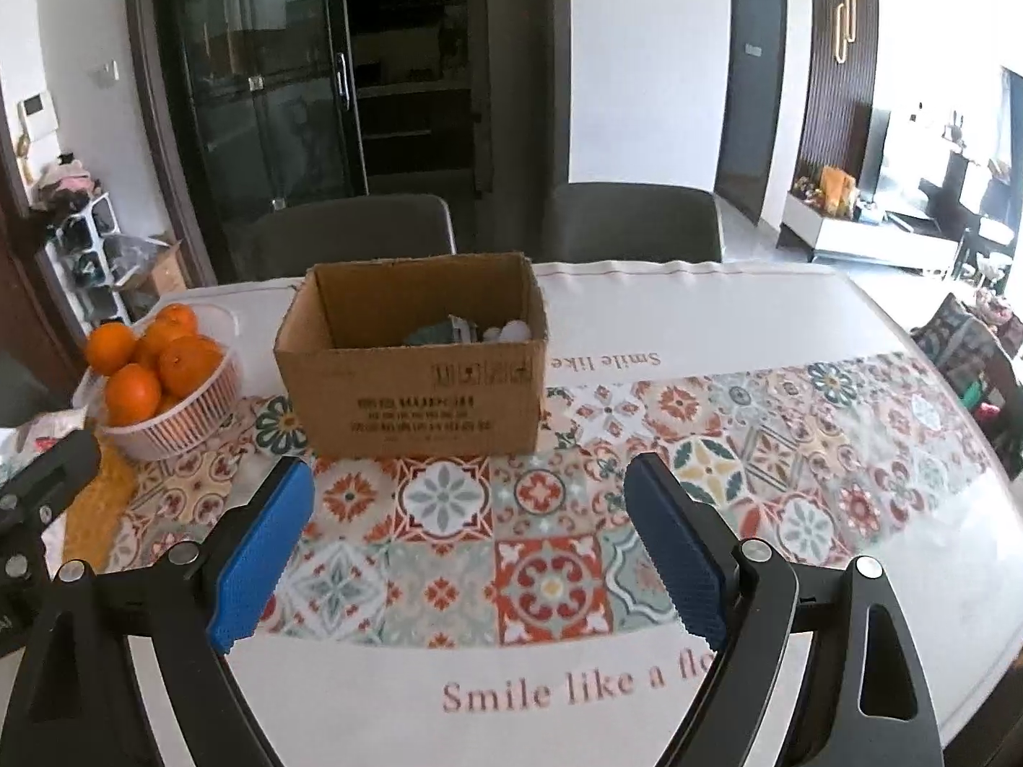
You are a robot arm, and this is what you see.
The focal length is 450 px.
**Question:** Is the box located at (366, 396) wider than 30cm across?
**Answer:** no

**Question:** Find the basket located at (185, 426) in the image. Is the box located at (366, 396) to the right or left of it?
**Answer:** right

